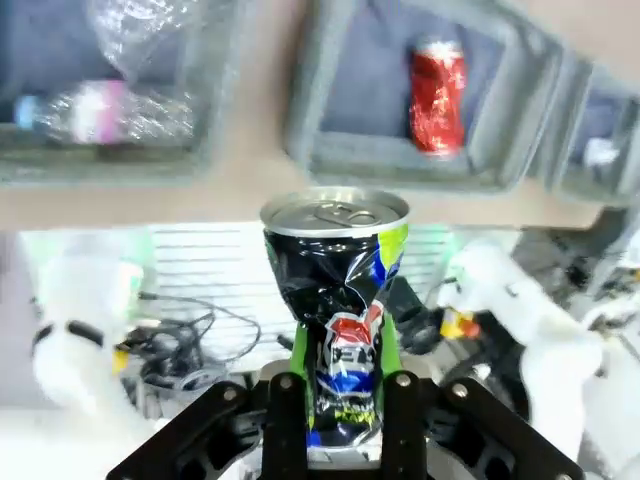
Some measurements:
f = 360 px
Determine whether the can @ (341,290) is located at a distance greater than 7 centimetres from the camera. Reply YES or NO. YES.
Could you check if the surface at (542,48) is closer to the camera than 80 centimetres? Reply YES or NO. YES.
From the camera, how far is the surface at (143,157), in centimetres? About 28.0 centimetres.
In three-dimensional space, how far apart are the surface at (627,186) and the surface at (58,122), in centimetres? Best guess: 84.8 centimetres.
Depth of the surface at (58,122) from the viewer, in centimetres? Its depth is about 23.3 centimetres.
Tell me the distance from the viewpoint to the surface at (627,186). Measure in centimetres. Looks like 51.0 centimetres.
